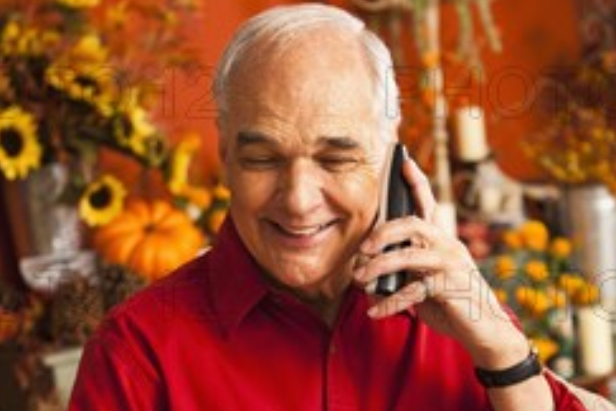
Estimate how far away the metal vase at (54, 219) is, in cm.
346.3
